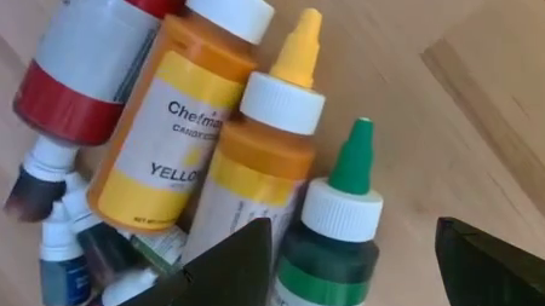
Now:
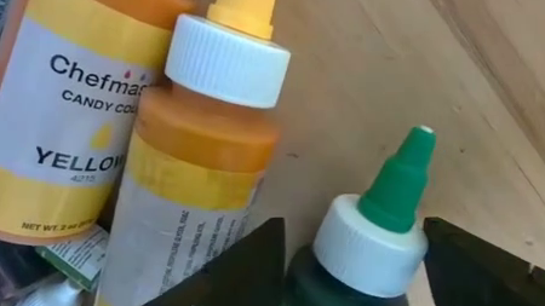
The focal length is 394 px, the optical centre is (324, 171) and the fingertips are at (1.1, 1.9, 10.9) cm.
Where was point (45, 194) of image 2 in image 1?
[151, 196]
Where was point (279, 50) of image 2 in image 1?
[317, 95]
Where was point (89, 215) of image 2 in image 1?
[175, 215]
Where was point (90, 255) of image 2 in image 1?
[171, 246]
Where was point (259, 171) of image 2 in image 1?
[299, 180]
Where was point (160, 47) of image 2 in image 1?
[235, 95]
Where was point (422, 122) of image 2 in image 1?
[419, 147]
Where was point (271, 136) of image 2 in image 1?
[309, 154]
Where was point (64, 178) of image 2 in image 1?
[166, 185]
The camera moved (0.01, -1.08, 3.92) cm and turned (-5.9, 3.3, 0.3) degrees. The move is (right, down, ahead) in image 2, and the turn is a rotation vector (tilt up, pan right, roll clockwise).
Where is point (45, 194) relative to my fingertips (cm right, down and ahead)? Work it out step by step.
Same point in image 1: (151, 196)
Lens distortion: small
Corrected for the turn = (151, 196) rotated by (5.9, -3.3, -0.3) degrees = (123, 156)
Parallax in x = 123 − 45 = 78 px
Pixels from centre = 123 − 324 = -201 px
Depth = (focal length × move right − pixels from centre × move ahead) / parallax = (394 × 0.01 − (-201) × 3.92) / 78 = (3.94 − (-787.92)) / 78 = 791.86 / 78 = 10.2 cm
Right of the camera = (x − centre x) × depth / focal length = (45 − 324) × 10.2 / 394 = -7.2 cm
Down from the camera = (y − centre y) × depth / focal length = (194 − 171) × 10.2 / 394 = 0.6 cm
From the fingertips = (right, down, depth) − fingertips = (-7.2, 0.6, 10.2) − (1.1, 1.9, 10.9) = (-8.3, -1.3, -0.7) cm
If I closed now, would that point be between the fingertips? no
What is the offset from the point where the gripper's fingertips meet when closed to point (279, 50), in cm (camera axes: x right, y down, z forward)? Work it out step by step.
Same point in image 1: (317, 95)
Lens distortion: small, but the parallax is too slight for a reliable depth
Depth by eye ≈ 9.1 cm
Right of the camera = (x − centre x) × depth / focal length = (279 − 324) × 9.1 / 394 = -1.0 cm
Down from the camera = (y − centre y) × depth / focal length = (50 − 171) × 9.1 / 394 = -2.8 cm
From the fingertips = (right, down, depth) − fingertips = (-1.0, -2.8, 9.1) − (1.1, 1.9, 10.9) = (-2.1, -4.7, -1.8) cm
If I closed now, would that point be between the fingertips? no
